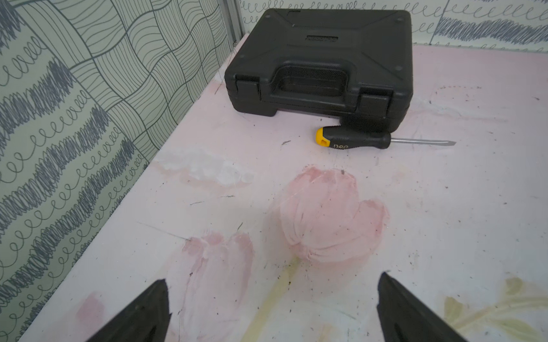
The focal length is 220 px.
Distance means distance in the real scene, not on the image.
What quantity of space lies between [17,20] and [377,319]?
397 millimetres

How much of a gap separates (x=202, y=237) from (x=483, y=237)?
276mm

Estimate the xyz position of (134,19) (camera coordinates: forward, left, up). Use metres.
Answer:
(0.290, 0.187, 0.191)

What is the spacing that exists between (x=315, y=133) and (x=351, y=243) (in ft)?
0.466

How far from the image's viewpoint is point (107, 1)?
0.834ft

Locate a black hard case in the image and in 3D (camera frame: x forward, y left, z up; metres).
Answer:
[320,65], at (0.268, -0.058, 0.123)

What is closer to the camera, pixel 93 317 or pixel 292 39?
pixel 93 317

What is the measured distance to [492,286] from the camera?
0.182m

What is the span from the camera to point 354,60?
0.264m

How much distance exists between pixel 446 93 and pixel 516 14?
176 millimetres

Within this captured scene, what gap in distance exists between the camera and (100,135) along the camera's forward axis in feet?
0.917

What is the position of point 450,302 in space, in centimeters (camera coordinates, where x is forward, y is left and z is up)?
(18.0, -14.7, -10.2)

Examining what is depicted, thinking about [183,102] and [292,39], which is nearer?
[292,39]

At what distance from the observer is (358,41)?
284 mm

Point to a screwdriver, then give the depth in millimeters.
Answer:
(355, 140), 258 millimeters

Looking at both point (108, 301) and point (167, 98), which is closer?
point (108, 301)

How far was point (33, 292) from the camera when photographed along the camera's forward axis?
24.6 centimetres

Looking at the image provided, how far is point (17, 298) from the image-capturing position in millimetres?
232

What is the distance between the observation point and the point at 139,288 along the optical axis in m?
0.217
